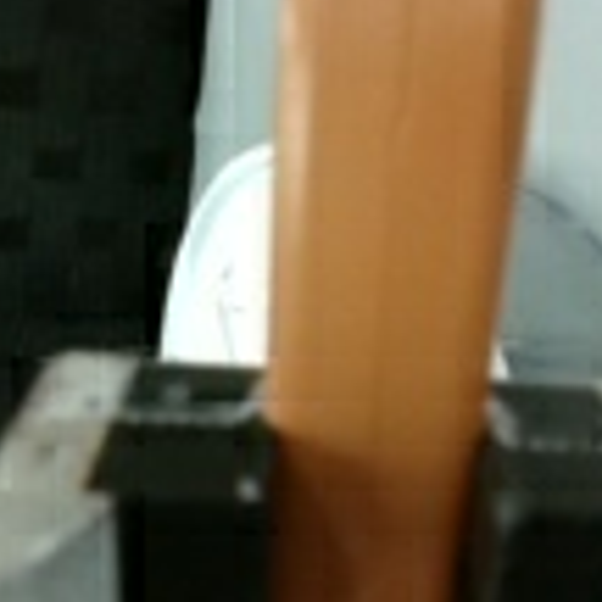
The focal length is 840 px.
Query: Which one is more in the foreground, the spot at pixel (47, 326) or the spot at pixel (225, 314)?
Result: The spot at pixel (225, 314).
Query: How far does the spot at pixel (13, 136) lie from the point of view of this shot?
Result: About 25.9in.
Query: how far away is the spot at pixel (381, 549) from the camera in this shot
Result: About 2.4in.
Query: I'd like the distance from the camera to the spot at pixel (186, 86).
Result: About 27.0in.
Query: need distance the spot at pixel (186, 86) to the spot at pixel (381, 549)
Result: About 26.0in.
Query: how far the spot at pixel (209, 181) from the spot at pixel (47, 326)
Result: About 9.1in.
